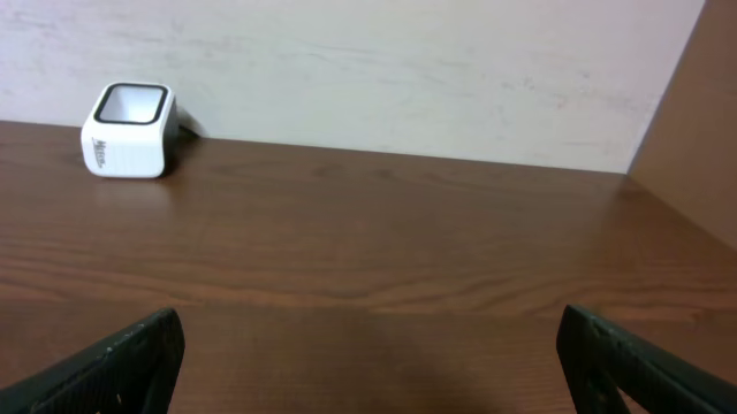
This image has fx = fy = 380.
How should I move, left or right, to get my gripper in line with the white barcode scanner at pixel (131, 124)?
Left, judging by the image.
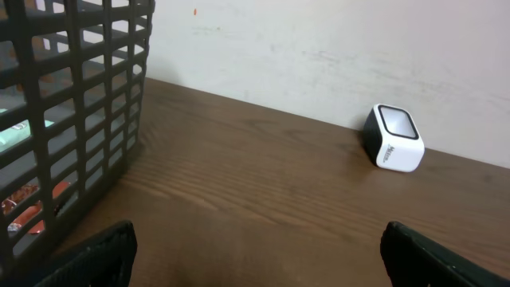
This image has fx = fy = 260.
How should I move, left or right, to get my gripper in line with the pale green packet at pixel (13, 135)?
Left, judging by the image.
